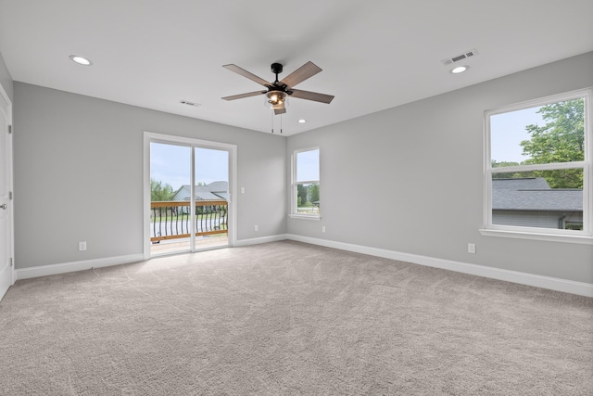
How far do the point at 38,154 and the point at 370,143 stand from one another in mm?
4849

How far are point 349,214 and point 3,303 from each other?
4649mm

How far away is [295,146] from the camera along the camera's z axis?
6164mm

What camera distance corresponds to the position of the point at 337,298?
277 centimetres

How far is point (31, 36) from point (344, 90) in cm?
329

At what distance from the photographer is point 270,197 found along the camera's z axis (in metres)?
6.05

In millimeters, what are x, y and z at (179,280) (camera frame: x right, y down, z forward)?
(-1475, 1038, 3357)

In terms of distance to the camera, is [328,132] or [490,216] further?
[328,132]

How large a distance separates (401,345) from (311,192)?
420 centimetres

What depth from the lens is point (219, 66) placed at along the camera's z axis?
2975mm

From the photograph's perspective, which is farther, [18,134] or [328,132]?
[328,132]

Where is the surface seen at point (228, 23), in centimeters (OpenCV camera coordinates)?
(-58, -147, 225)

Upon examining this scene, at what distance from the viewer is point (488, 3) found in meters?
2.03

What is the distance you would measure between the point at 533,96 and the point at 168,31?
155 inches

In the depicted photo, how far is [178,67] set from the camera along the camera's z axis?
2996 mm

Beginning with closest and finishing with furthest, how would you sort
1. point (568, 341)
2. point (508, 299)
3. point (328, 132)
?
point (568, 341), point (508, 299), point (328, 132)

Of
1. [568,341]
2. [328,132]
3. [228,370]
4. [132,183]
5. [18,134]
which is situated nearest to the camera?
[228,370]

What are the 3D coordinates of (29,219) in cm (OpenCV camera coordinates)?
(-344, 27, 344)

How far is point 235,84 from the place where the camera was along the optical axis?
343cm

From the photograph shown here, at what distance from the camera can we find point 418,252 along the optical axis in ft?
13.4

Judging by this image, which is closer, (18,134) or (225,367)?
(225,367)

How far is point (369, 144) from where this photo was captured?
15.5ft

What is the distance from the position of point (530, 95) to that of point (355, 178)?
8.53ft
